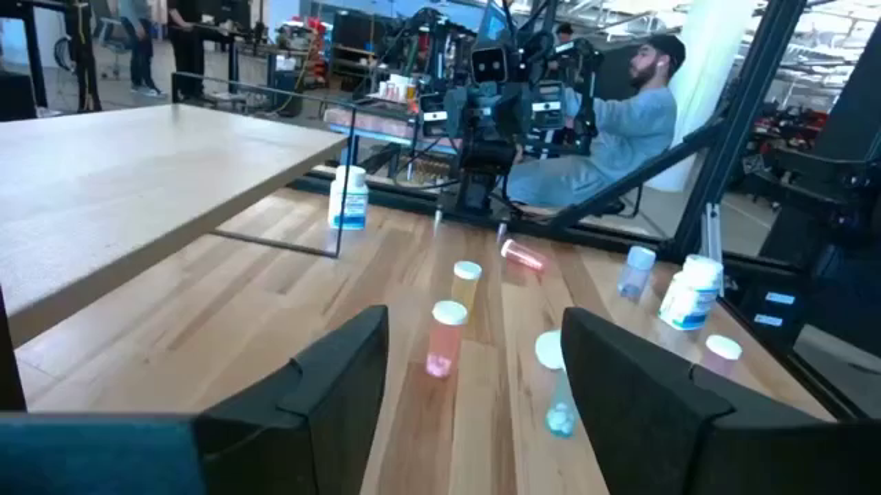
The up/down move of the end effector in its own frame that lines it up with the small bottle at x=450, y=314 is 4 in down.
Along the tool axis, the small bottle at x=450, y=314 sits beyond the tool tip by 8 in.
